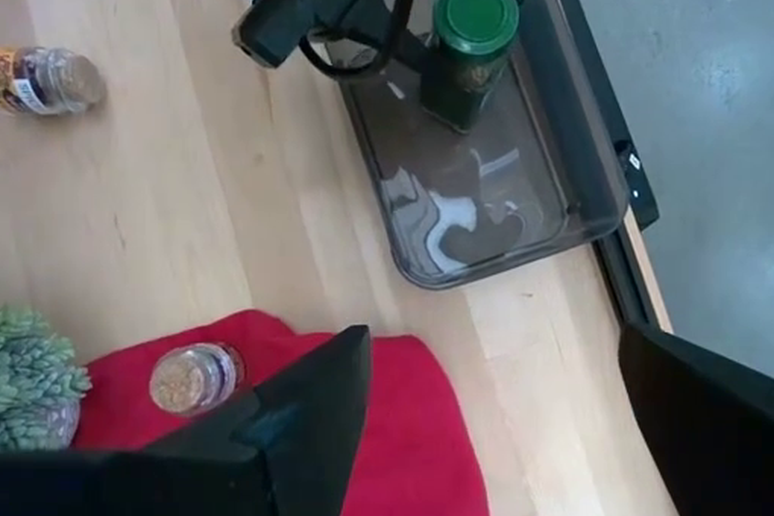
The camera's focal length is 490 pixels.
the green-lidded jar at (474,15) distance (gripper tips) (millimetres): 208
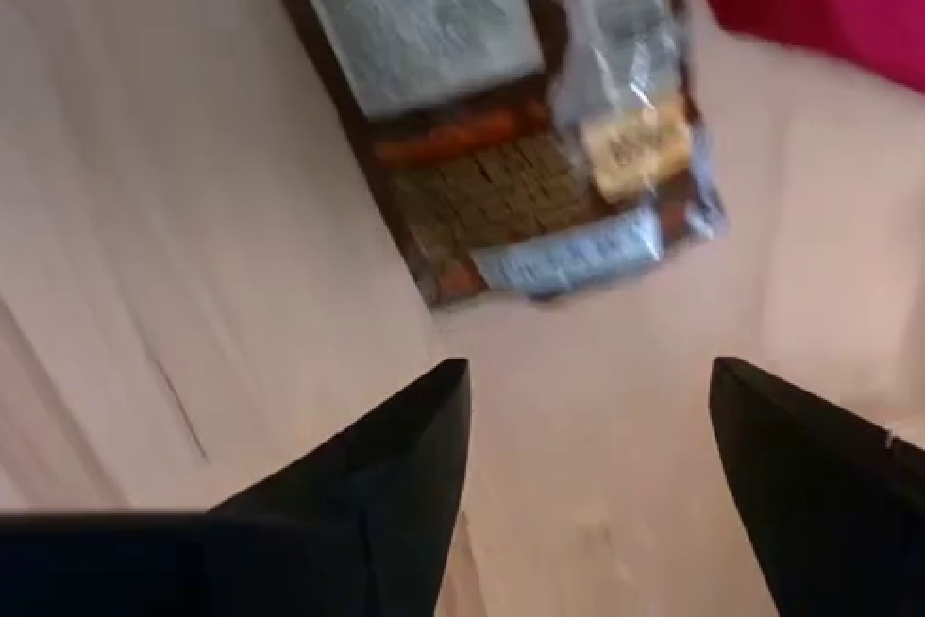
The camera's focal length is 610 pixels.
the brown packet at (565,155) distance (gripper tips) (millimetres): 45
